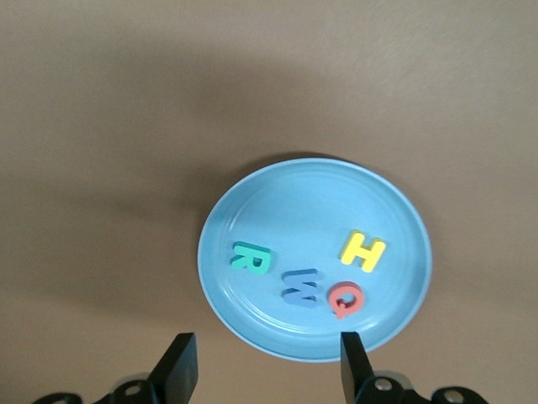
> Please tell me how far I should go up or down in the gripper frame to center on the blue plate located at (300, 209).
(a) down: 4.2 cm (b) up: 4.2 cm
b
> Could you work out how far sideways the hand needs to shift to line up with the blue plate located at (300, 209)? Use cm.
Right: 1.9 cm
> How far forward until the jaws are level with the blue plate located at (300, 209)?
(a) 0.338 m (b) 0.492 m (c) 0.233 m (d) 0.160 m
d
